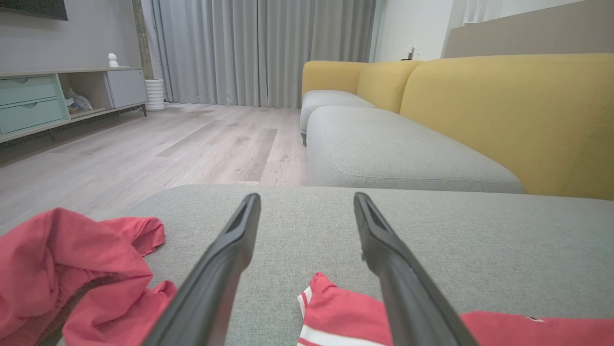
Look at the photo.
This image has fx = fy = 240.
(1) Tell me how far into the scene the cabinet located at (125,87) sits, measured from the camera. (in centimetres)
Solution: 218.5
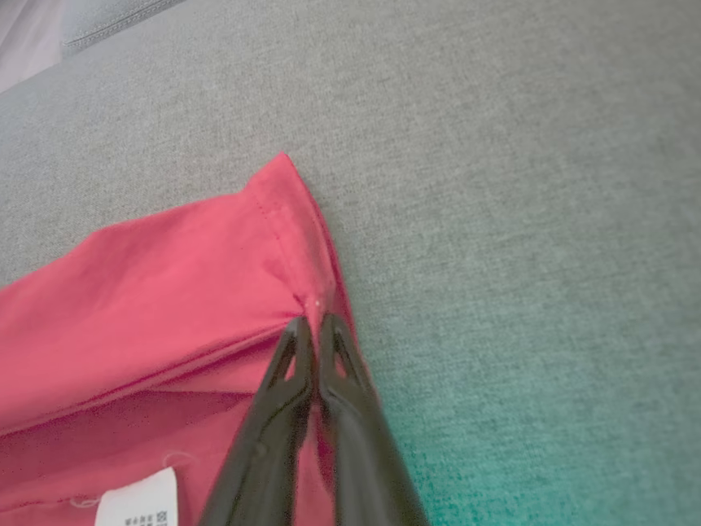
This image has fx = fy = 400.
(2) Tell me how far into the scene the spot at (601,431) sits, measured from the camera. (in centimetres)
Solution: 10.2
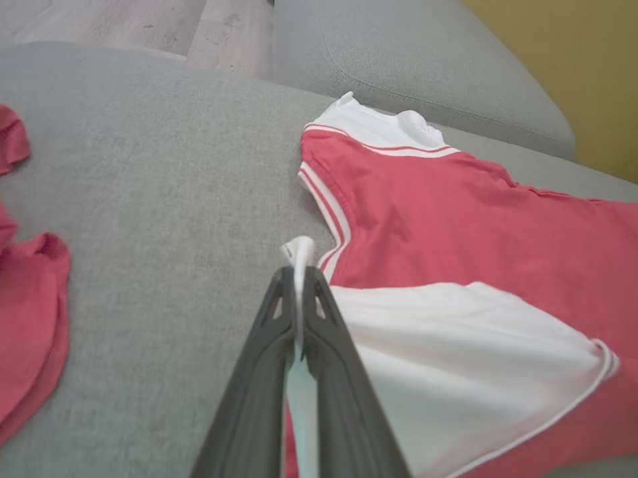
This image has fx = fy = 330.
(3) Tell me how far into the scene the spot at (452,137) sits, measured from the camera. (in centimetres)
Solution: 39.5
